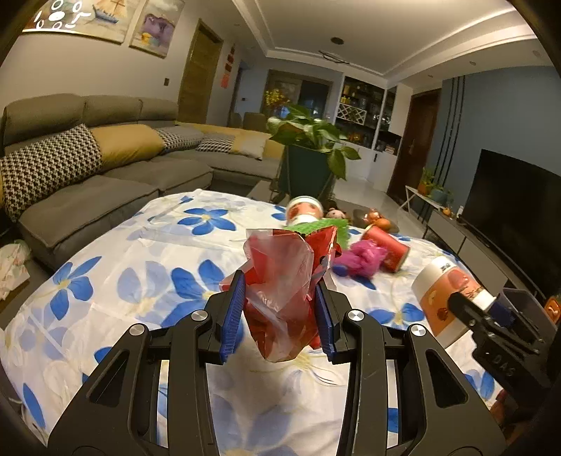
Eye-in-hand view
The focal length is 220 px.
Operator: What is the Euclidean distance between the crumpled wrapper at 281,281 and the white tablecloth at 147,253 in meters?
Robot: approx. 0.20 m
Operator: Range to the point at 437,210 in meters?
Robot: approx. 1.96 m
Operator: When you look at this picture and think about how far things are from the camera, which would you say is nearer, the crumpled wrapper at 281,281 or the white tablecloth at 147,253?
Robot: the crumpled wrapper
